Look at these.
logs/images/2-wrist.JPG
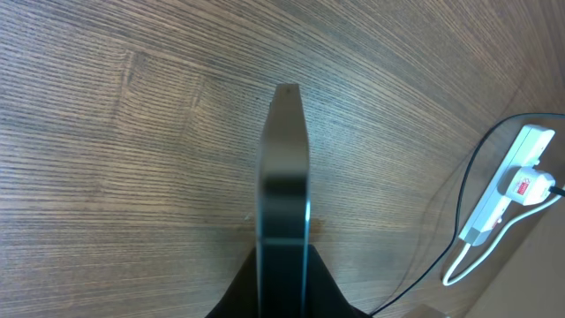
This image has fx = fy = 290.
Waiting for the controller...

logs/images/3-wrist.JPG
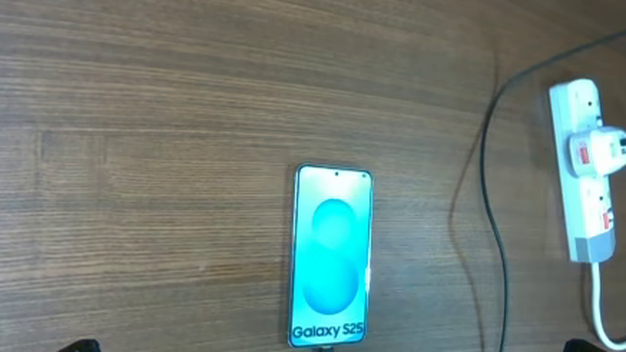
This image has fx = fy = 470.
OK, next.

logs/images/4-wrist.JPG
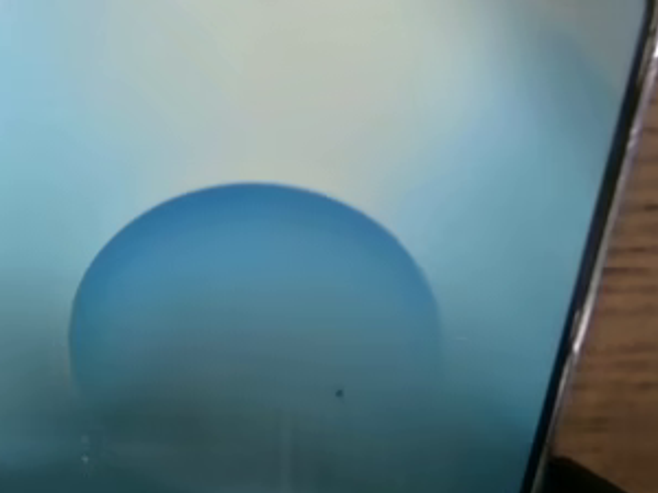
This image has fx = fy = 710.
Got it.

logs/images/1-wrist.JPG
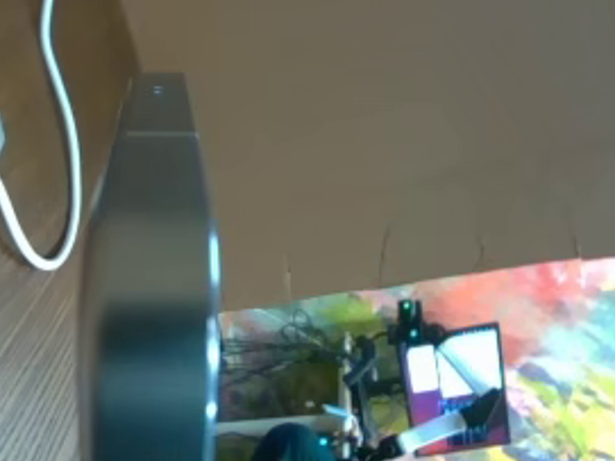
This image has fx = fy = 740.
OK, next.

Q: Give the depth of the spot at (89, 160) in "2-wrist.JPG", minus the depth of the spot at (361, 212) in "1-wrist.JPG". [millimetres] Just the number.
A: -771
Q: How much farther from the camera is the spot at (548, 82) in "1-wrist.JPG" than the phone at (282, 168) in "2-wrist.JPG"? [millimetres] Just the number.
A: 798
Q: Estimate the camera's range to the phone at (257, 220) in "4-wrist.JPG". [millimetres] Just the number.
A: 75
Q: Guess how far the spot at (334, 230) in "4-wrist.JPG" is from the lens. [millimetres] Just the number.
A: 76
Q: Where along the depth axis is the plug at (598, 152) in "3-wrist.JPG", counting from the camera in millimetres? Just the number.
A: 464
